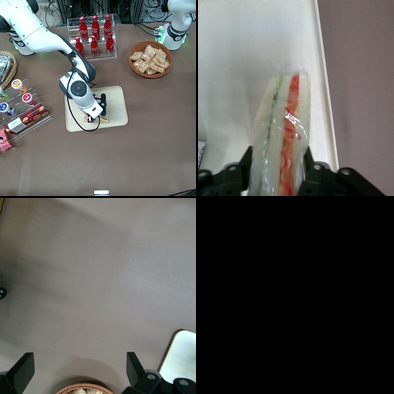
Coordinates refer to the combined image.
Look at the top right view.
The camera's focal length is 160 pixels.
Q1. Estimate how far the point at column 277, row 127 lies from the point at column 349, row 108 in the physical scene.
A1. 4.8 inches

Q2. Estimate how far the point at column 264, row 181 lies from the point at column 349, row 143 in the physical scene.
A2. 5.6 inches

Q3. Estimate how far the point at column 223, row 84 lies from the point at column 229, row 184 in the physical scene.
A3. 5.6 inches

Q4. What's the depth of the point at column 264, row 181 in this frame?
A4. 4.5 inches

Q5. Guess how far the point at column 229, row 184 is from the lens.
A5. 3.4 inches

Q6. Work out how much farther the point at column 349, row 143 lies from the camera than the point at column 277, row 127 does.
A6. 3.3 inches

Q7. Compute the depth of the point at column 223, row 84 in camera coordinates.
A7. 7.9 inches

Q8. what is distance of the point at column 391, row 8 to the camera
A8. 8.6 inches

